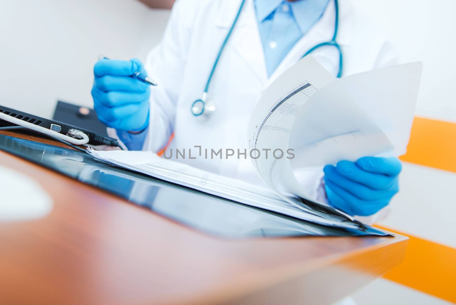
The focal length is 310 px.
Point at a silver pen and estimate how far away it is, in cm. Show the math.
Pixel: (137, 75)
Edge pixels: (98, 56), (157, 84)
Apparent span = sqrt((157 - 98)^2 + (84 - 56)^2) = 65 px
Real span ≈ 10.8 cm
Distance = focal length * real span / apparent span = 310 * 10.8 / 65 = 51.5 cm
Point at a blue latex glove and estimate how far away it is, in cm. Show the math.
Pixel: (362, 184)
Edge pixels: (326, 192), (398, 177)
Apparent span = sqrt((398 - 326)^2 + (192 - 177)^2) = 74 px
Real span ≈ 11.6 cm
Distance = focal length * real span / apparent span = 310 * 11.6 / 74 = 48.6 cm
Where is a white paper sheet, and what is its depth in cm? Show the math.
Pixel: (209, 184)
Edge pixels: (91, 149), (357, 228)
Apparent span = sqrt((357 - 91)^2 + (228 - 149)^2) = 277 px
Real span ≈ 30.2 cm
Distance = focal length * real span / apparent span = 310 * 30.2 / 277 = 33.8 cm
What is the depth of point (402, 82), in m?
0.320
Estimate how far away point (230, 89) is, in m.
0.749
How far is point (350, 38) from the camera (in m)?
0.765
